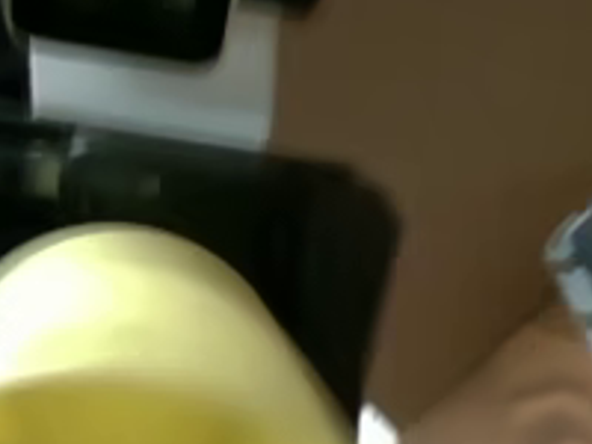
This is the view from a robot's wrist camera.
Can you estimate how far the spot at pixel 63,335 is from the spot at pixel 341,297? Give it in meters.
I'd say 0.088 meters.
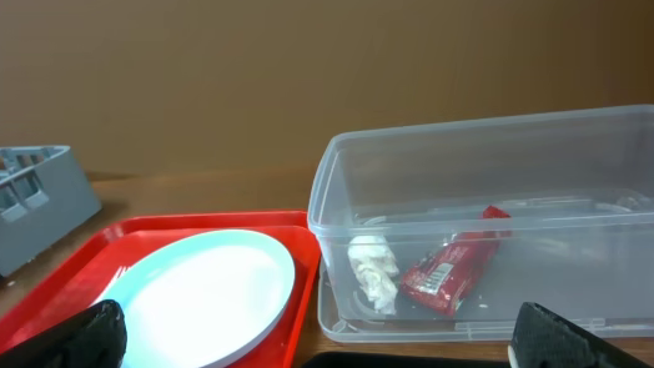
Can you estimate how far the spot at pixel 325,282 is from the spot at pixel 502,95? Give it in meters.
I'd say 0.374 meters.
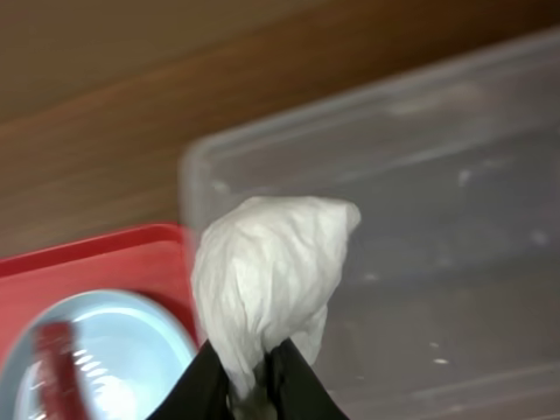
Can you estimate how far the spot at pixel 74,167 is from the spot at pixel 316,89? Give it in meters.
I'd say 0.249 meters.
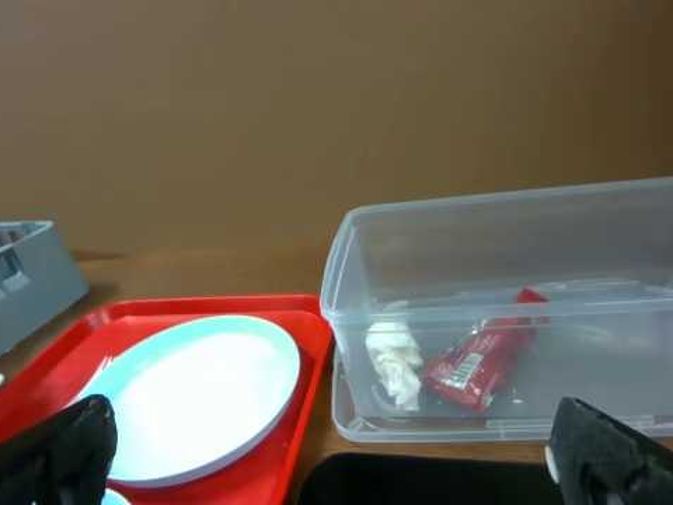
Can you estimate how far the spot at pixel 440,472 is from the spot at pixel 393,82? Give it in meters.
I'd say 0.435 meters.
